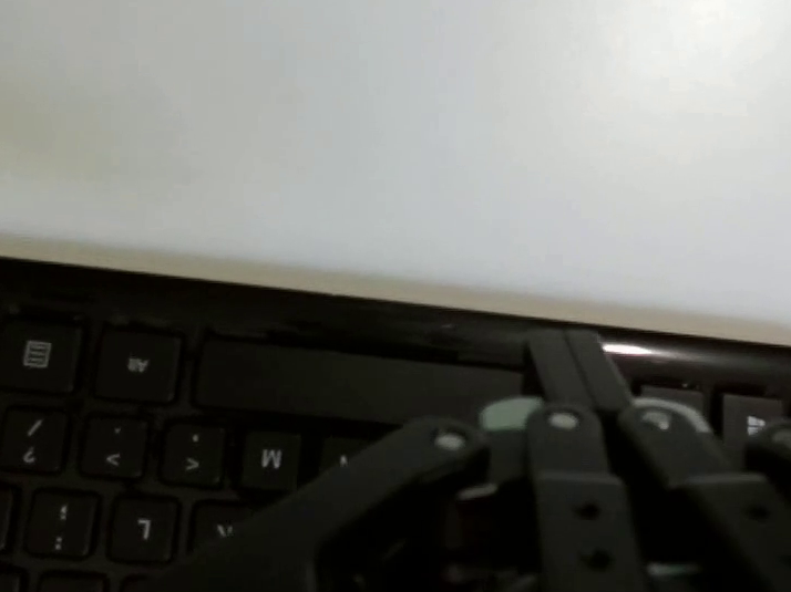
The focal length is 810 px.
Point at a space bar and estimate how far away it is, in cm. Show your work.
Position in the image: (360, 381)
Opposite edges: (355, 420), (361, 355)
Size in the image = √((361 − 355)² + (420 − 355)²) = 65 px
Real size ≈ 1.7 cm
Depth = focal length × real size / size in the image = 810 × 1.7 / 65 = 21.2 cm
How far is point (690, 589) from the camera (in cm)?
9.3
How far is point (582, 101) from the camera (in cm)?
24.4
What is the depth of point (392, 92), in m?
0.236
